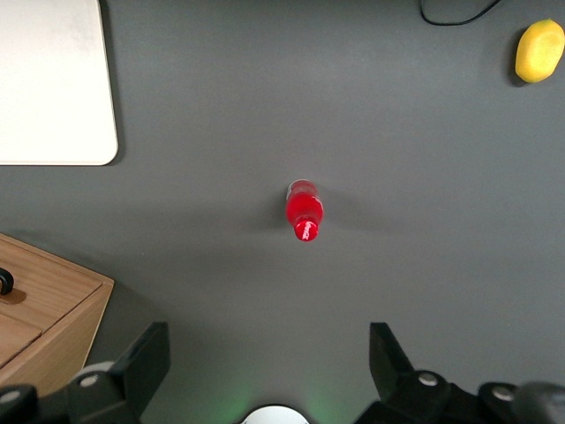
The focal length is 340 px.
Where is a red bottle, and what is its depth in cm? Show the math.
Location: (305, 209)
Edge pixels: (286, 210), (322, 210)
Size in the image = 322 − 286 = 36 px
Actual size ≈ 5.0 cm
Distance = focal length × actual size ÷ size in the image = 340 × 5.0 ÷ 36 = 47.2 cm
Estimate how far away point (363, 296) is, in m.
0.636
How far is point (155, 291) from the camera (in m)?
0.633
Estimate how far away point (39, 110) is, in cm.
54.4
